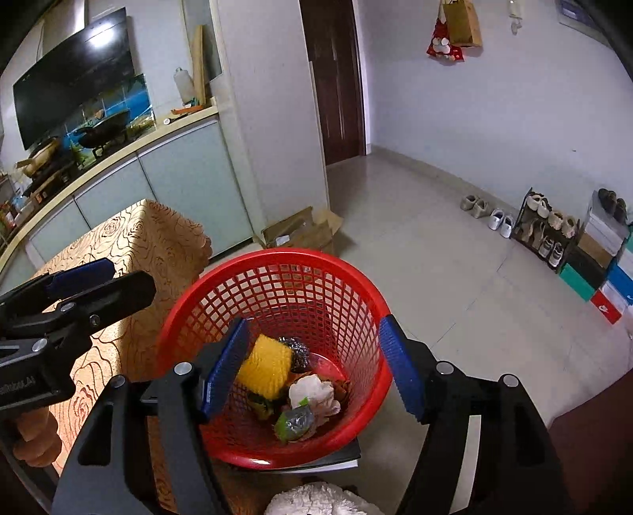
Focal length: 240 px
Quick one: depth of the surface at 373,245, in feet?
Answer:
approximately 4.0 feet
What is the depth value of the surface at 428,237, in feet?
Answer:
approximately 4.0 feet
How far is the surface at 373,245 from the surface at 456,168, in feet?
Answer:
approximately 3.2 feet
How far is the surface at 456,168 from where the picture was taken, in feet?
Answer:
approximately 4.9 feet
